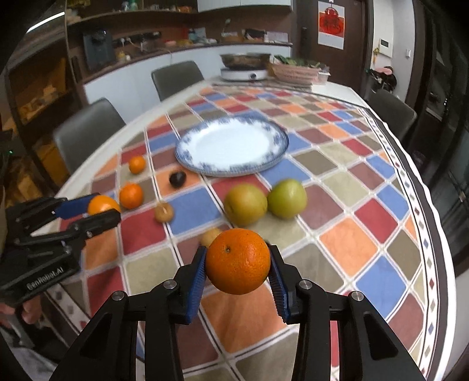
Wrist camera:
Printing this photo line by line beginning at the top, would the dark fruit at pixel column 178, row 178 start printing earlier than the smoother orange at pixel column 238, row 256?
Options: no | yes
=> yes
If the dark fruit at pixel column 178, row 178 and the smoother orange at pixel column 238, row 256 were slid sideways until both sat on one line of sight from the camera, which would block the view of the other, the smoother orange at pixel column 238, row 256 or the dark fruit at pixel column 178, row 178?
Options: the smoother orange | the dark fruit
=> the smoother orange
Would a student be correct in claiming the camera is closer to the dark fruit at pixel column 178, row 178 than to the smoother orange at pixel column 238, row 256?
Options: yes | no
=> no
